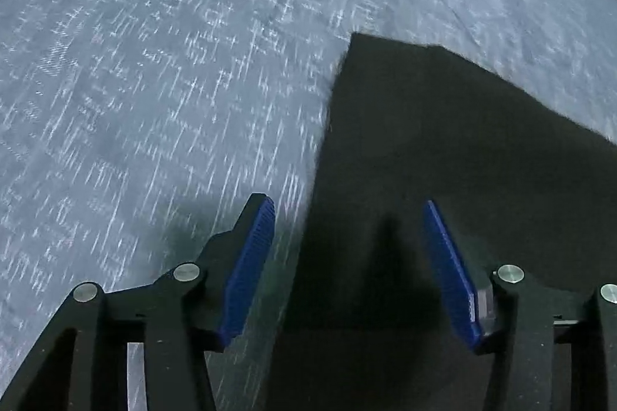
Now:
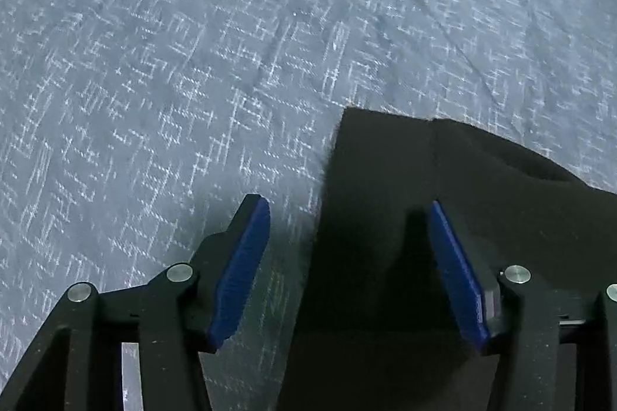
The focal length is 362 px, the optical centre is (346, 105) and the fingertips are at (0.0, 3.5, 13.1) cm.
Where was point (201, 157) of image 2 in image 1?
[224, 74]
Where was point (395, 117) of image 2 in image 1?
[394, 42]
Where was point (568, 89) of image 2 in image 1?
[543, 46]
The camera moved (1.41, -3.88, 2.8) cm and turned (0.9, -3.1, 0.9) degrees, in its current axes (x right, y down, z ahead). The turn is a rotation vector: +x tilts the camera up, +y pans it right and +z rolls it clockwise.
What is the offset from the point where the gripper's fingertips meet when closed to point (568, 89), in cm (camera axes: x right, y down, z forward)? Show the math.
In image 1: (543, 46)
Lens distortion: too large to triangulate
Depth by eye ≈ 25.1 cm
Right of the camera ≈ 17.8 cm
Down from the camera ≈ -1.3 cm
From the fingertips = (right, down, depth) − fingertips = (17.8, -1.3, 25.1) − (0.0, 3.5, 13.1) = (17.8, -4.8, 12.0) cm
Between the fingers? no
